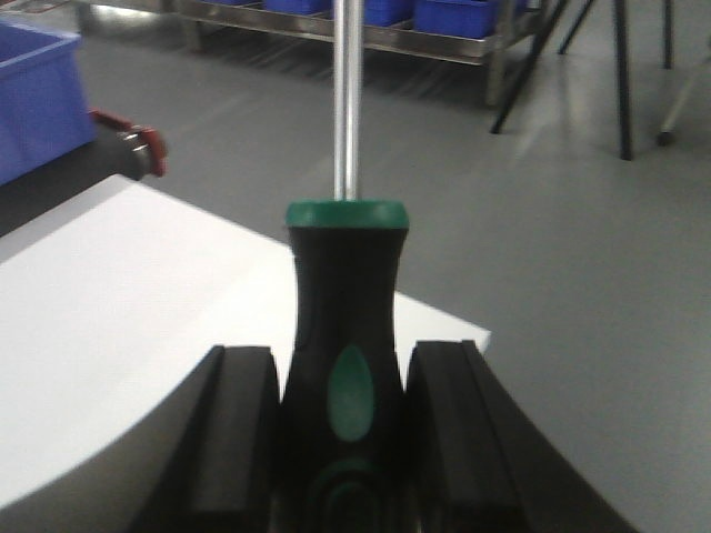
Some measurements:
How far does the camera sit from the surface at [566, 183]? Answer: About 215.6 centimeters.
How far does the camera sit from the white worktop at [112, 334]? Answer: About 64.2 centimeters.
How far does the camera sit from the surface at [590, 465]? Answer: About 126.8 centimeters.
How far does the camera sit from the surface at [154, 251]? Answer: About 75.8 centimeters.
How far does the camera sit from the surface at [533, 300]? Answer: About 167.8 centimeters.
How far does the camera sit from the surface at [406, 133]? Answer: About 257.5 centimeters.
